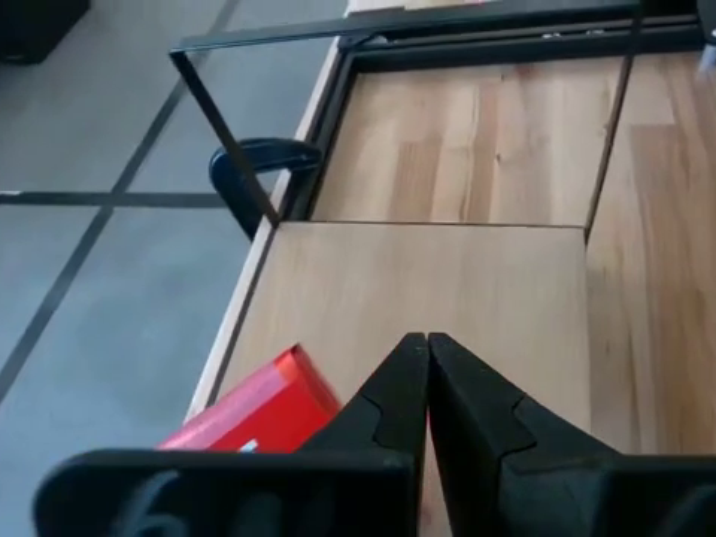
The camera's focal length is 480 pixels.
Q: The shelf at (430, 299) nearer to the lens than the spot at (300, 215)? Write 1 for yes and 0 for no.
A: 1
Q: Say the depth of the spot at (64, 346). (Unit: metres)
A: Roughly 1.552 metres
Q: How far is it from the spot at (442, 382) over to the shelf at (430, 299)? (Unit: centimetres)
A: Roughly 19.6 centimetres
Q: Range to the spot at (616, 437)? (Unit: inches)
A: Roughly 9.9 inches
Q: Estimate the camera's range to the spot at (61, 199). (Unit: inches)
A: Roughly 78.6 inches
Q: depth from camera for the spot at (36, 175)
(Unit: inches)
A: Roughly 84.3 inches
